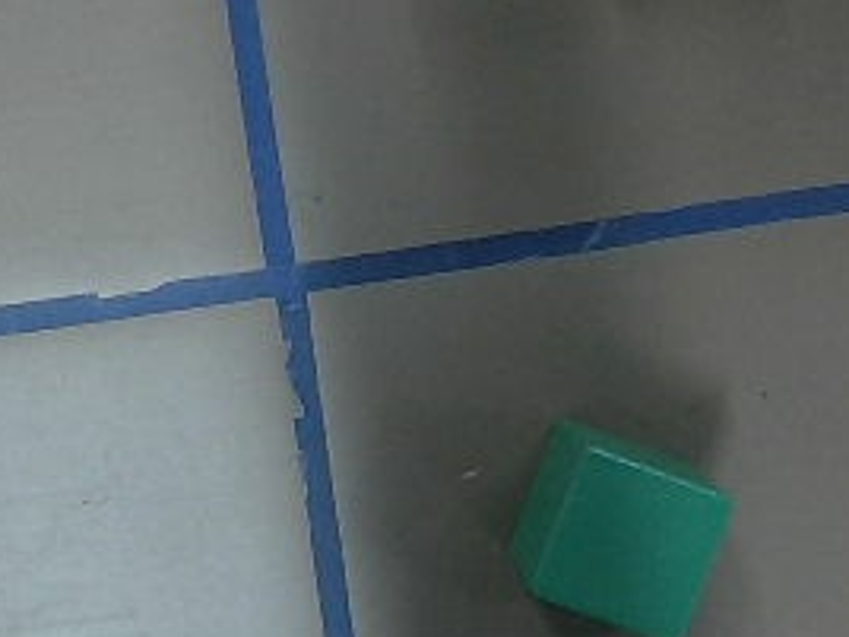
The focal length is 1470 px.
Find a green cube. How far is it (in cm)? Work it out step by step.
Location: (619, 530)
Endpoints: (530, 501), (712, 566)
Size in pixels = √((712 - 530)² + (566 - 501)²) = 193 px
Physical size ≈ 5.8 cm
Distance = focal length × physical size / size in pixels = 1470 × 5.8 / 193 = 44.2 cm
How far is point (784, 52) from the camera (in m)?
0.484
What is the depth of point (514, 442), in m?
0.493
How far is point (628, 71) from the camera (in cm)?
48.4
